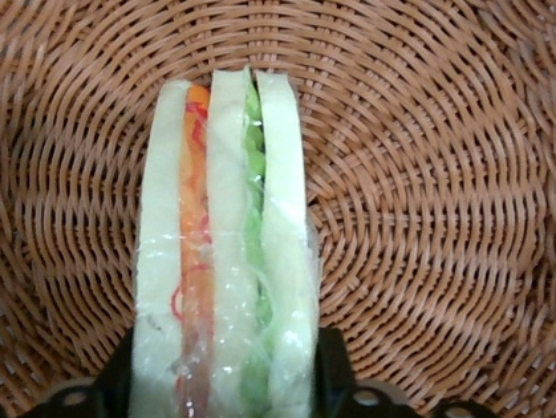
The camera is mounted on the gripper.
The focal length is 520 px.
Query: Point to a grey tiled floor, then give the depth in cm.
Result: I can't see the grey tiled floor here.
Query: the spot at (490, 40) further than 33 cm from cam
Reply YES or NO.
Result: NO
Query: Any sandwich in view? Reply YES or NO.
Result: YES
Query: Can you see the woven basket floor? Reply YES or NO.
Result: YES
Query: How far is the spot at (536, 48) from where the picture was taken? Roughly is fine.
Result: Depth: 18 cm.
